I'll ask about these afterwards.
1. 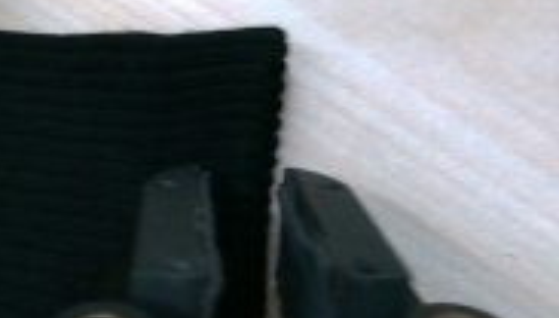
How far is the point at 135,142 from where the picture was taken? ~10.3 centimeters
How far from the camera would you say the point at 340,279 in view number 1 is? ~7.3 centimeters
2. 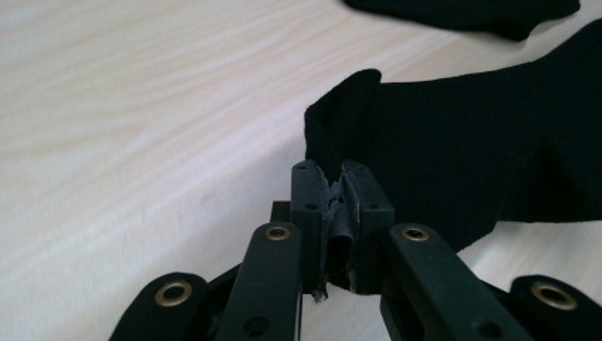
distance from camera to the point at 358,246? ~7.8 centimeters
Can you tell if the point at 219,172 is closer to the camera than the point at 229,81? yes
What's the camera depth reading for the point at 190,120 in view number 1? ~10.2 centimeters
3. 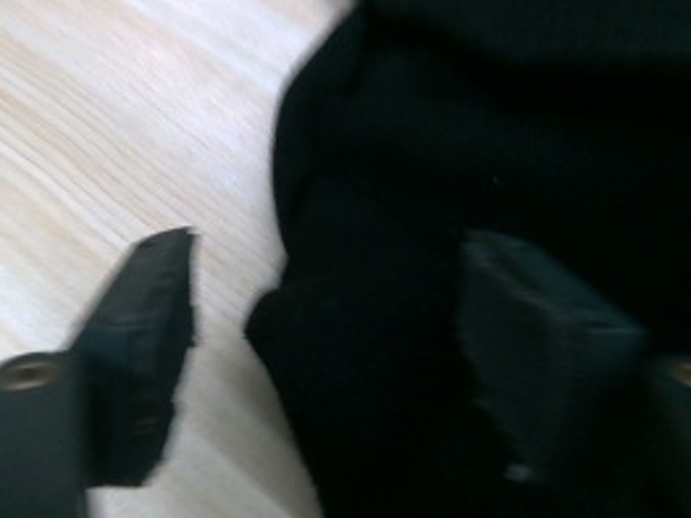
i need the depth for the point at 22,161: ~13.1 centimeters
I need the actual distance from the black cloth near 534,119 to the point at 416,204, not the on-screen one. ~3.5 centimeters
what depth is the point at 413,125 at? ~12.7 centimeters
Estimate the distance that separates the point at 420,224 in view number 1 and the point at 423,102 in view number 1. ~2.2 centimeters
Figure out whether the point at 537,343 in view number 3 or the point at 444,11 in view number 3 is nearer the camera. the point at 537,343 in view number 3
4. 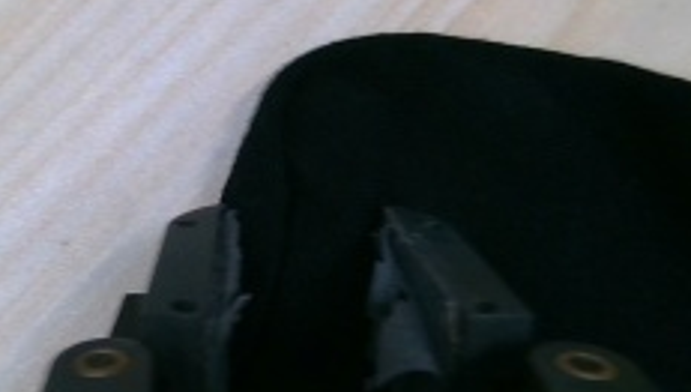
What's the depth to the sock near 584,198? ~11.2 centimeters
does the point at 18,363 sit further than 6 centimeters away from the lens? yes
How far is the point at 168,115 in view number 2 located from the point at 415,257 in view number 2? ~16.7 centimeters
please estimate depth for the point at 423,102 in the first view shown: ~12.4 centimeters
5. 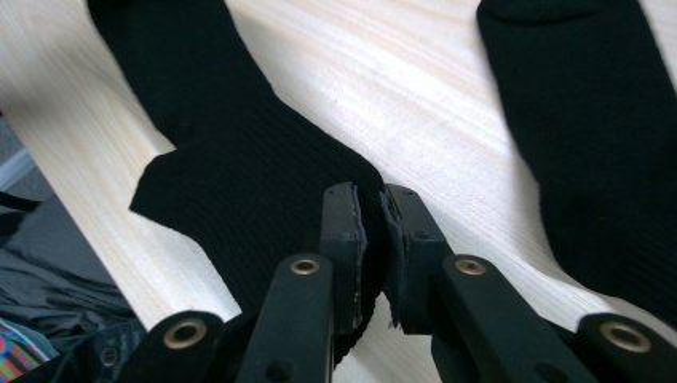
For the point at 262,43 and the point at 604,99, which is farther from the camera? the point at 262,43
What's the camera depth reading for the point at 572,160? ~16.7 centimeters
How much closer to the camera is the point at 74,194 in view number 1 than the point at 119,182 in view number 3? 3.1 centimeters
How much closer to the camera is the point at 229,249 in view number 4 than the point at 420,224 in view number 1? 2.7 centimeters
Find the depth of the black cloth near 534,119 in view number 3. ~13.2 centimeters
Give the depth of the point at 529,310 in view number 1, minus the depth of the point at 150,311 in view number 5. -7.1 centimeters
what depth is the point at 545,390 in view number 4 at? ~6.6 centimeters
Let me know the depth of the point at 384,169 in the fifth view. ~19.0 centimeters
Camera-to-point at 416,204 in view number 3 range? ~12.2 centimeters
